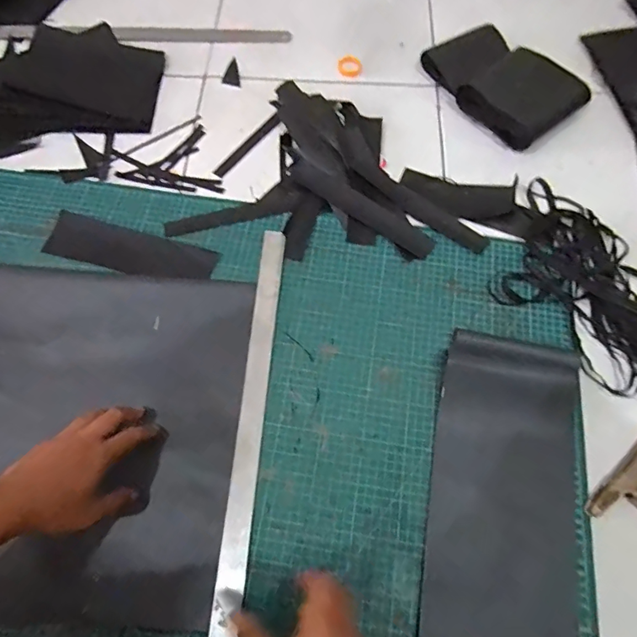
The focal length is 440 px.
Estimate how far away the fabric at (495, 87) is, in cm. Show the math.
Edges: (447, 40), (558, 123)
Actual span ≈ 22.1 cm
Apparent span = √((558 − 447)² + (123 − 40)²) = 139 px
Distance = focal length × actual span / apparent span = 440 × 22.1 / 139 = 70.0 cm
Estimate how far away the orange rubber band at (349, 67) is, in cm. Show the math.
Edges: (337, 67), (362, 67)
Actual span ≈ 4.4 cm
Apparent span = 362 − 337 = 25 px
Distance = focal length × actual span / apparent span = 440 × 4.4 / 25 = 77.4 cm
